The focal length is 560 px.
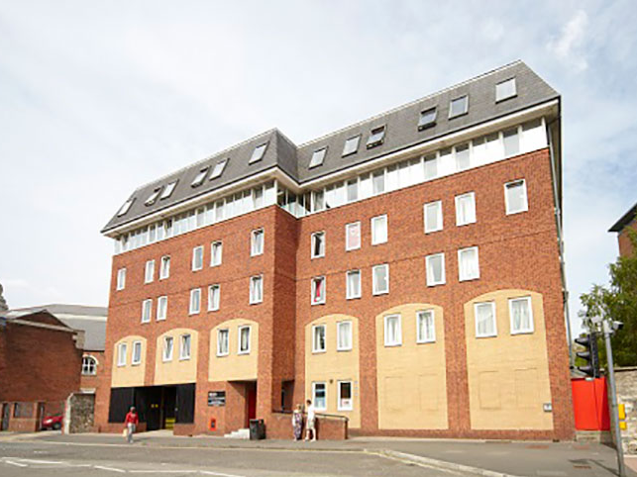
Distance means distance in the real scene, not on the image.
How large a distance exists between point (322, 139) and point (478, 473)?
2283 centimetres

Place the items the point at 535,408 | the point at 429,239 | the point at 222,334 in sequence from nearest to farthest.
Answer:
the point at 535,408, the point at 429,239, the point at 222,334

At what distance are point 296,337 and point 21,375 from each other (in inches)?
1183

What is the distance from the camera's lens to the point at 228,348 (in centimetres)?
2912

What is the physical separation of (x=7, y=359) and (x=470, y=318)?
39.3 m

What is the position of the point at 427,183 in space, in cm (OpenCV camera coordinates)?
(507, -256, 2574)

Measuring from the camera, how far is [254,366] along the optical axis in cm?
2765

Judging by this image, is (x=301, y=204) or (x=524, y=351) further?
(x=301, y=204)

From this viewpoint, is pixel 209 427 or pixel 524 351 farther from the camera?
pixel 209 427

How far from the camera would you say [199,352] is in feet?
100

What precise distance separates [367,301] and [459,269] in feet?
16.0

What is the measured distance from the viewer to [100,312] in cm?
7831

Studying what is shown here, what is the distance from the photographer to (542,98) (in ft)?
74.2

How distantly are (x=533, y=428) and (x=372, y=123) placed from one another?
17296 mm

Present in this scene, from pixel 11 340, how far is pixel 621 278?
46.1 m

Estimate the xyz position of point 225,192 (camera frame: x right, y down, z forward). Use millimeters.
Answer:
(-5241, -2600, 31544)

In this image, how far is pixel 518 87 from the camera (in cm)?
2430

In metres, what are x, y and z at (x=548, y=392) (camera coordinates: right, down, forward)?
(8.50, 5.69, 20.34)

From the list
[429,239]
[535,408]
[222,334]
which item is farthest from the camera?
[222,334]

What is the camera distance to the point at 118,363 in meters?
35.2

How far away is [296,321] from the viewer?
29046 millimetres

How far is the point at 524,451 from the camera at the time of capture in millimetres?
16559
